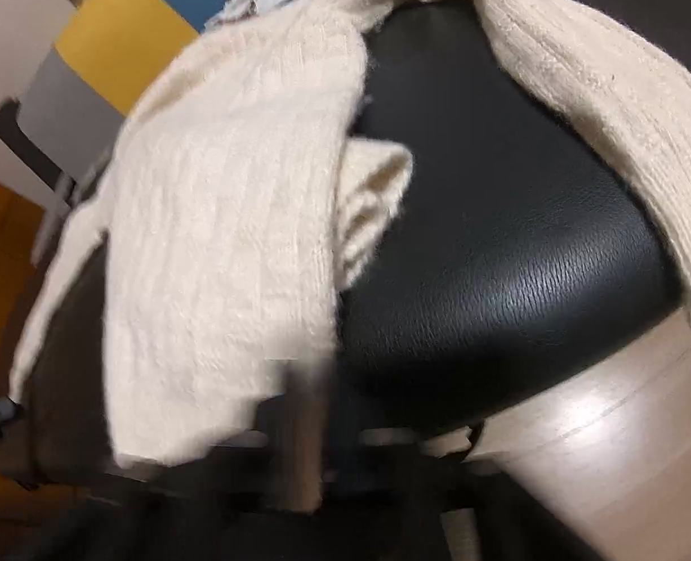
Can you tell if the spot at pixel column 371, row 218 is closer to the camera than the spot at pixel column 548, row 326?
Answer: No.
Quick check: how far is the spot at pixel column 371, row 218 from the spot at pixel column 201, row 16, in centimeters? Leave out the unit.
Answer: 102.5
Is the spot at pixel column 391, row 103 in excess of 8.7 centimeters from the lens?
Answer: Yes.
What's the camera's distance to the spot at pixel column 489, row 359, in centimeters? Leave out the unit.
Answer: 10.6
